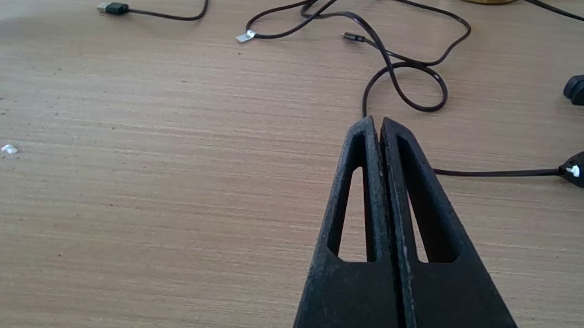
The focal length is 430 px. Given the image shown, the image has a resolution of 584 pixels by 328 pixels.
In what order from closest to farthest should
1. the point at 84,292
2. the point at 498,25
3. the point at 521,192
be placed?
1. the point at 84,292
2. the point at 521,192
3. the point at 498,25

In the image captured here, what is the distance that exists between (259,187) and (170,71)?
0.16 m

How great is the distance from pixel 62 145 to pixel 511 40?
17.75 inches

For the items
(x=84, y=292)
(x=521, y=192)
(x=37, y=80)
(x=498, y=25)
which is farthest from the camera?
(x=498, y=25)

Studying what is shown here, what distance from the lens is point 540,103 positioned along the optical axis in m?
0.38

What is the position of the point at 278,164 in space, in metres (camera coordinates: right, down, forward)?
(-0.010, 0.000, 0.338)

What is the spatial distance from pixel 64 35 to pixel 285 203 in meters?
0.31

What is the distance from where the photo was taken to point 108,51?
435 millimetres

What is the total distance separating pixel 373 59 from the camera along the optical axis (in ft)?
1.39

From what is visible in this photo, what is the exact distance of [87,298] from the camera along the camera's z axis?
0.27m

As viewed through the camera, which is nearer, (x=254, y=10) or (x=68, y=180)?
(x=68, y=180)

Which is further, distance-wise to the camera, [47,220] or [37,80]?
[37,80]

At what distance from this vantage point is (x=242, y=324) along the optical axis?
257mm

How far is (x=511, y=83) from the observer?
0.40m

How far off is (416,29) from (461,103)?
0.413 feet

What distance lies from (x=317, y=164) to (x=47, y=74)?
0.27m

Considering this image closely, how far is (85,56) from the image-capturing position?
1.406 feet

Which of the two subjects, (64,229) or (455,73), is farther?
(455,73)

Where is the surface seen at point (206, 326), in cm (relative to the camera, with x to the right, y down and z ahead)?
(-4.8, 9.4, 25.6)

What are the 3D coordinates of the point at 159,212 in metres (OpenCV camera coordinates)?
(-0.091, 0.033, 0.310)

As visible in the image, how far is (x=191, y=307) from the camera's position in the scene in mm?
265

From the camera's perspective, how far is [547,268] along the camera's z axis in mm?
275

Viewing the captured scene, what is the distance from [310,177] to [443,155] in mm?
114
